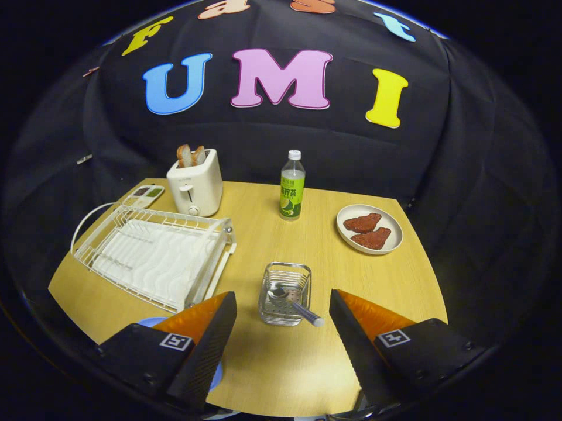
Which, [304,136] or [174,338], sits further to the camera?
[304,136]

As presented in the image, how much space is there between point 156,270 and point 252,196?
39.2cm

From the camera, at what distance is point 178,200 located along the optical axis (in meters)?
0.458

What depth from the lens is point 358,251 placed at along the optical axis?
0.426 m

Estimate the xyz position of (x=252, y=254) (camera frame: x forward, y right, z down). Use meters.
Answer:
(0.419, -0.066, 0.112)

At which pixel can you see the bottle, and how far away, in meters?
[292, 186], 0.454 meters

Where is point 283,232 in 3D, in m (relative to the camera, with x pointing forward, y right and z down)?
(0.482, 0.005, 0.063)

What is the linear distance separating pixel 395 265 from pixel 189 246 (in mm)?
492

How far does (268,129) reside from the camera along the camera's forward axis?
62.9 cm

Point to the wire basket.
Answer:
(285, 292)

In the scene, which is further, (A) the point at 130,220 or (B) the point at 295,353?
(A) the point at 130,220

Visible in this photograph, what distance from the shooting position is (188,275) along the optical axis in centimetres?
34.1

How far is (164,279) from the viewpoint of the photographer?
1.058 feet

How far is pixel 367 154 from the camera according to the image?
2.209ft

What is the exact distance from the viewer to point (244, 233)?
0.474 m

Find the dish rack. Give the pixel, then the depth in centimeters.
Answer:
(153, 255), 37.3 centimeters

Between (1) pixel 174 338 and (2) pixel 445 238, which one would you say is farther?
(2) pixel 445 238

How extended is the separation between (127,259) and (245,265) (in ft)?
1.022

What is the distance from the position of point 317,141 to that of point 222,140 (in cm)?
35.3

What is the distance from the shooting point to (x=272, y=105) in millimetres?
567
